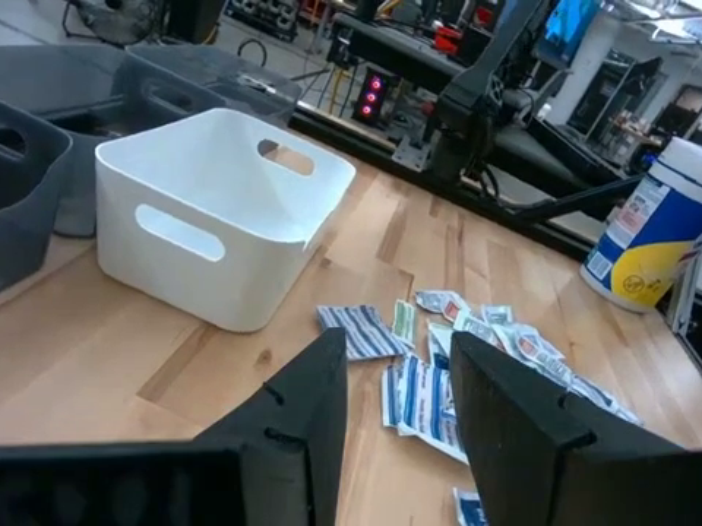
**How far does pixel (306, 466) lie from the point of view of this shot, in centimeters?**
~6.1cm.

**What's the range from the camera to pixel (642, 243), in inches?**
~23.3in.

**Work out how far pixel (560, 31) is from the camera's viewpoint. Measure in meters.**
~1.122m.

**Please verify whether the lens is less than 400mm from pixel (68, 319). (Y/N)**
Y.

